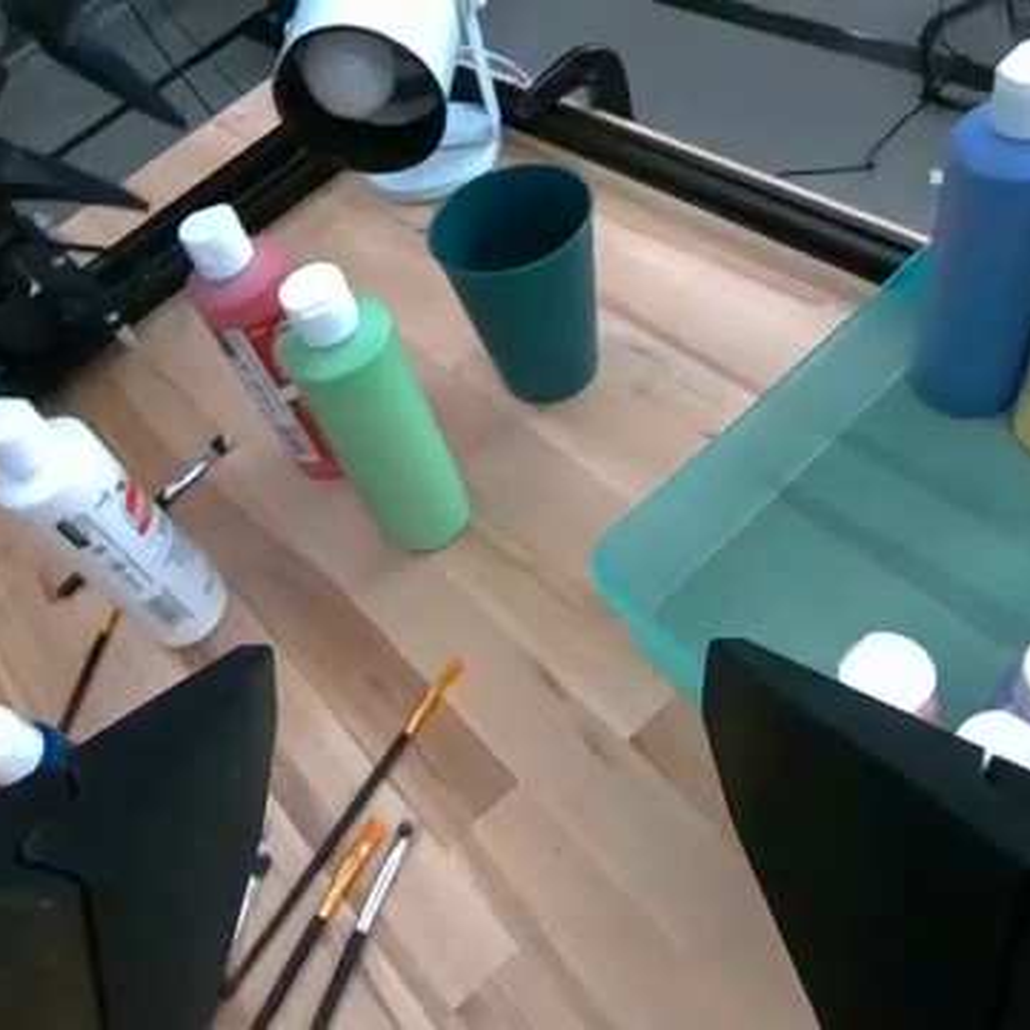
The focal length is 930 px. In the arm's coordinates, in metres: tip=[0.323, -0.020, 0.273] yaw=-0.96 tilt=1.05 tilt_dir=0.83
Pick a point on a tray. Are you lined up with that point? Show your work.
Tray: at (776, 545)
Going straight down, the gripper lands at: (731, 1028)
Gap right in the picture ≈ 0.058 m
Gap up in the picture ≈ 0.194 m
Picture right, in the arm's axes = (cos(yaw), sin(yaw)) = (cos(-0.96), sin(-0.96)) = (0.574, -0.819)
Picture up, in the arm's axes = (-sin(yaw), cos(yaw)) = (0.819, 0.574)
Move = gap right * picture right + gap up * picture up = 0.058 * (0.574, -0.819) + 0.194 * (0.819, 0.574) = (0.192, 0.064) m
Goal = tip + move = (0.323, -0.020) + (0.192, 0.064) = (0.515, 0.044) m
Distance to move = sqrt(0.192^2 + 0.064^2) = 0.202 m
Lined up (within 0.02 m)? 0.202 >= 0.02, so no
